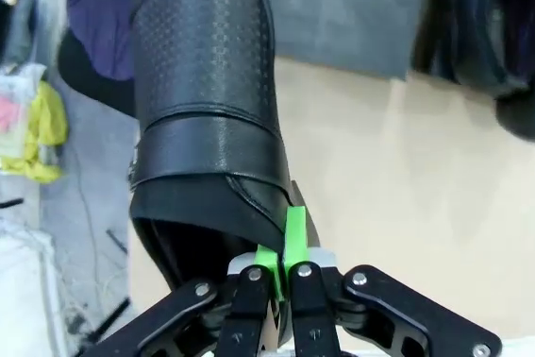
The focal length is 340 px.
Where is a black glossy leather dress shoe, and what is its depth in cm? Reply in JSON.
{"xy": [213, 196], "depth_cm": 11.4}
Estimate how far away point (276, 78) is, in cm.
40.3
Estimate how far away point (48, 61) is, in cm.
119.8
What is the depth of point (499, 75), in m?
0.253
